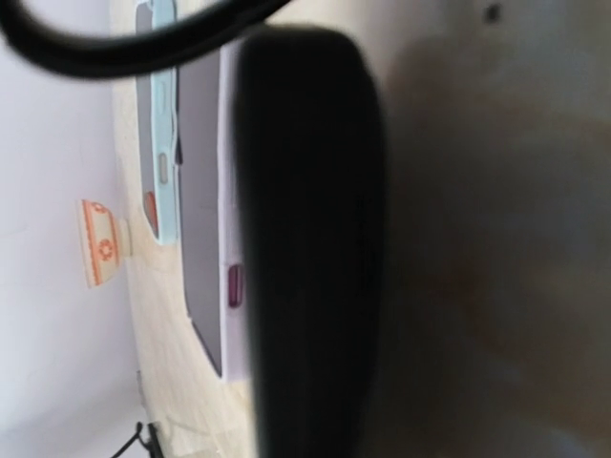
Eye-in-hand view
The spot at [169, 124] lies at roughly 10.4 inches from the camera.
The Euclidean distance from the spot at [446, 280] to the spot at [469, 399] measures 0.9 inches.
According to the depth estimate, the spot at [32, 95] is 23.2 inches from the camera.
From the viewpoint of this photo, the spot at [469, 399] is 3.4 inches away.
